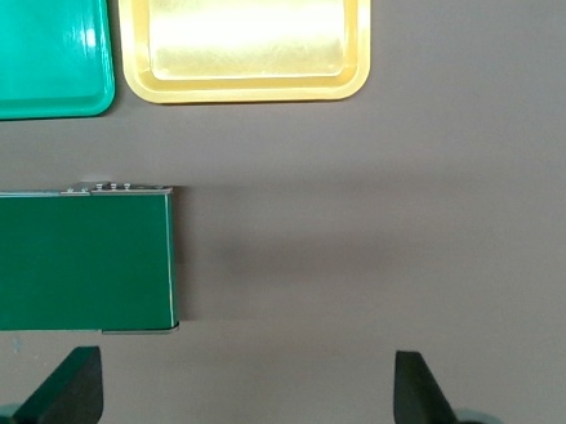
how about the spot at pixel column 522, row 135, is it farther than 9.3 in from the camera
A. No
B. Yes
B
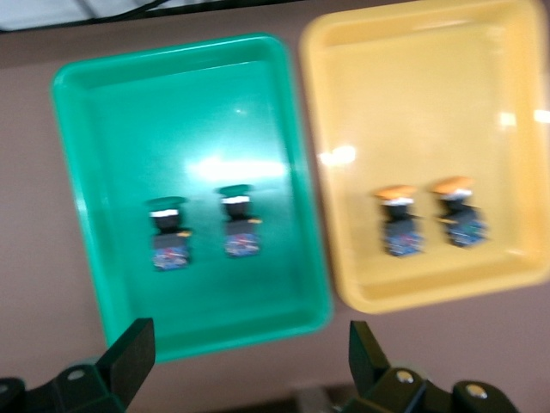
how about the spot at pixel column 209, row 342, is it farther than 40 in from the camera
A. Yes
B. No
B
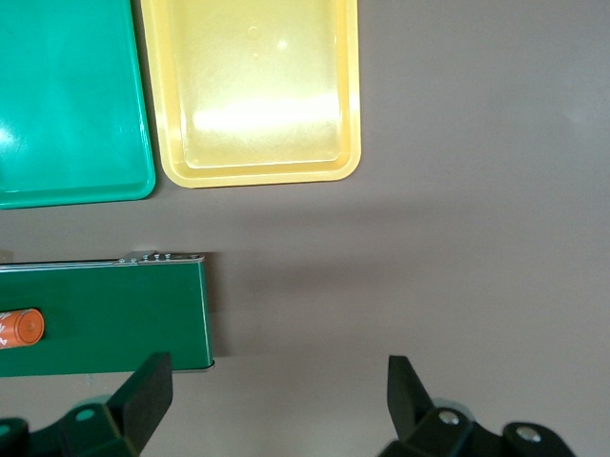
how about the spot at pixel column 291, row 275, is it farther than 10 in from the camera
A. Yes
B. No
A
